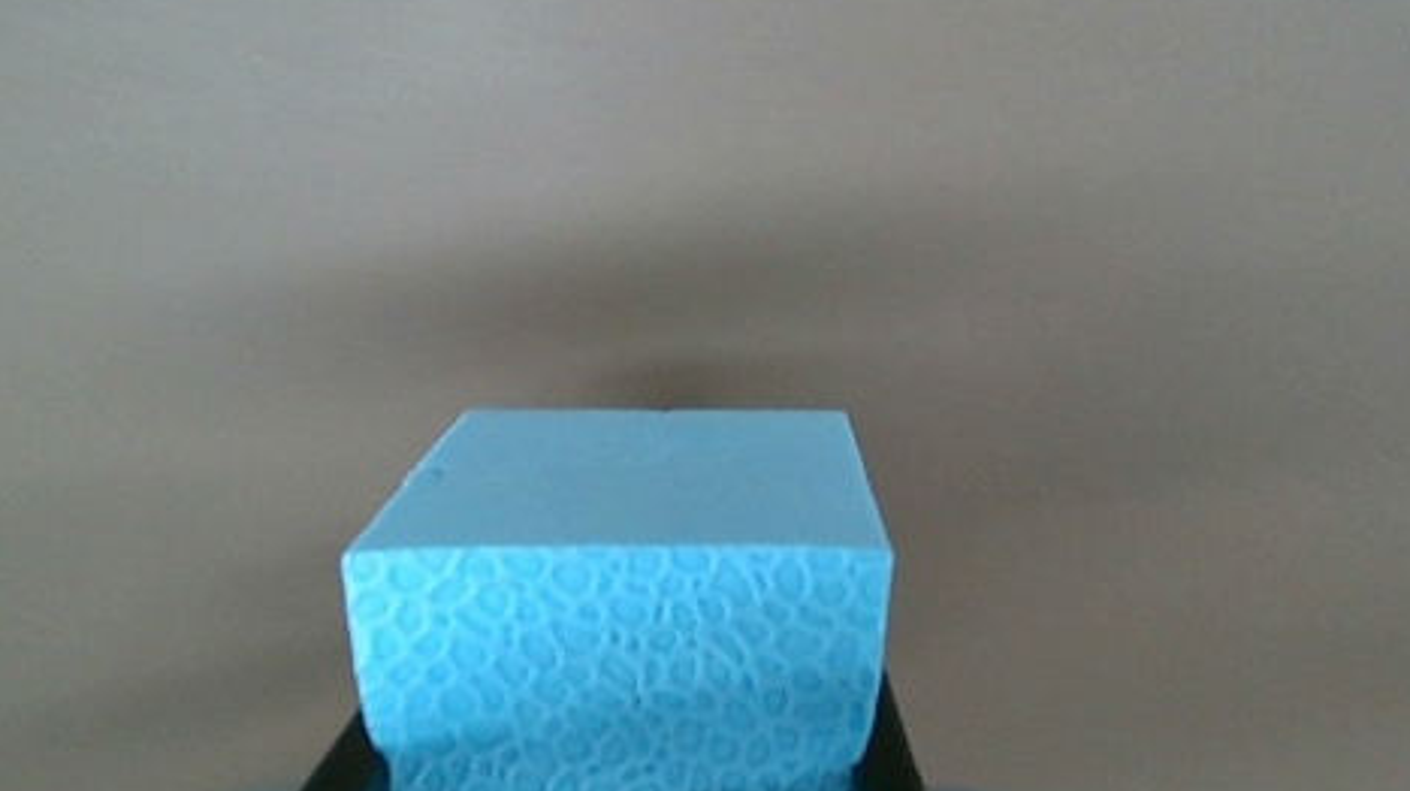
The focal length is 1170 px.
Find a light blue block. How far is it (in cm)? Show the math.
Position in the image: (620, 608)
Endpoints: (363, 701), (874, 701)
Size in the image = 874 - 363 = 511 px
Real size ~ 5.8 cm
Depth = focal length * real size / size in the image = 1170 * 5.8 / 511 = 13.3 cm
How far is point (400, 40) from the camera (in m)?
0.275
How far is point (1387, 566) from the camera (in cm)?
33.3
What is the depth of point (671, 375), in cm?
29.5
